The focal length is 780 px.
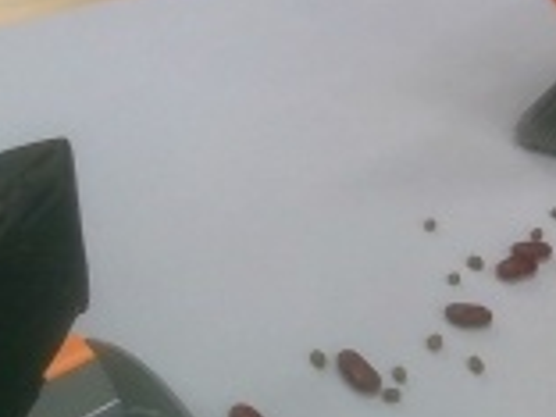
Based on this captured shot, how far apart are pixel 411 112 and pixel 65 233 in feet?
0.94

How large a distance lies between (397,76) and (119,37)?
0.14 m

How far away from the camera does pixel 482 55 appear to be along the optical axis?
15.88 inches

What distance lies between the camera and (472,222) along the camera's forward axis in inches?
11.96

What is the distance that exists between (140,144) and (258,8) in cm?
13.2

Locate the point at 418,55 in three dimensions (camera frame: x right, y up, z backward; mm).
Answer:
(74, 81, -397)

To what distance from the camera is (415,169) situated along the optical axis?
326 millimetres

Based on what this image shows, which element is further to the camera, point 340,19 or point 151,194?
point 340,19

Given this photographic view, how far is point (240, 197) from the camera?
0.31 metres

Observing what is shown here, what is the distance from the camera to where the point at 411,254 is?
28.9 centimetres

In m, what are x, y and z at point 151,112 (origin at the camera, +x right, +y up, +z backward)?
(-0.054, 0.043, -0.341)

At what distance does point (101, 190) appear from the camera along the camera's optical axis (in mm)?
302

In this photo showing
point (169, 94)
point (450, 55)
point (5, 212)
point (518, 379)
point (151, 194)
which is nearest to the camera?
point (5, 212)

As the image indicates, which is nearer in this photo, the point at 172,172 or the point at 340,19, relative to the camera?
the point at 172,172

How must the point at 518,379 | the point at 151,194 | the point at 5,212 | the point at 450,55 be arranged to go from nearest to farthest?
the point at 5,212
the point at 518,379
the point at 151,194
the point at 450,55

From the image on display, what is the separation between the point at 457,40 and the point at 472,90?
4.9cm

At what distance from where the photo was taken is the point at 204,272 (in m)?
0.28

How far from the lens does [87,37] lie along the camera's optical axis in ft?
1.25

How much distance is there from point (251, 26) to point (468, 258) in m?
0.18

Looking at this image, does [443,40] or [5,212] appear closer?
[5,212]

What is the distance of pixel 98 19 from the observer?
0.39 meters

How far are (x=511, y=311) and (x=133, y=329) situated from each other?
12.8 centimetres

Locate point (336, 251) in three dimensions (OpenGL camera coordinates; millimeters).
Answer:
(22, -15, -288)
